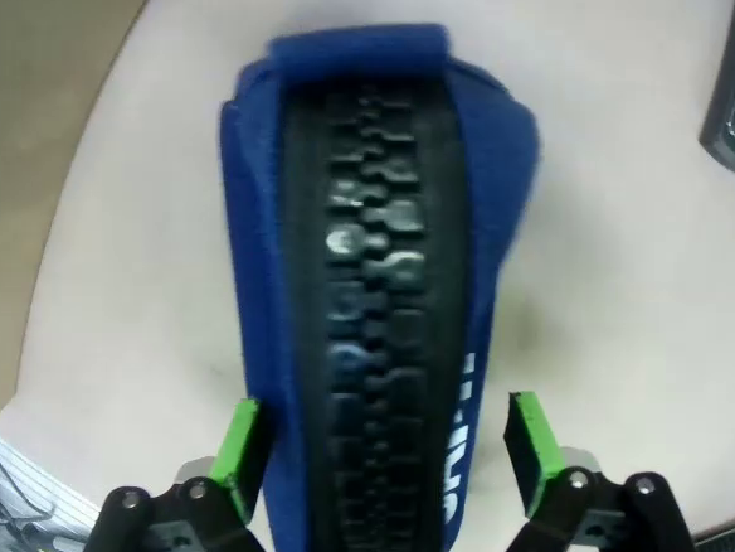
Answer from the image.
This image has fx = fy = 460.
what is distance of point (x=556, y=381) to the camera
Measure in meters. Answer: 0.170 m
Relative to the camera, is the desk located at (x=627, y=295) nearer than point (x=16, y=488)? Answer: yes
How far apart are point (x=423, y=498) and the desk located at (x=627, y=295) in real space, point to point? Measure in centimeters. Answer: 11.8 cm
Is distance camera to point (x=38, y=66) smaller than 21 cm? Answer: yes
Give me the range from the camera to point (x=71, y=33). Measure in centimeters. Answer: 9.1 cm
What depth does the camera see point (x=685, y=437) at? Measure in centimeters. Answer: 18.5 cm
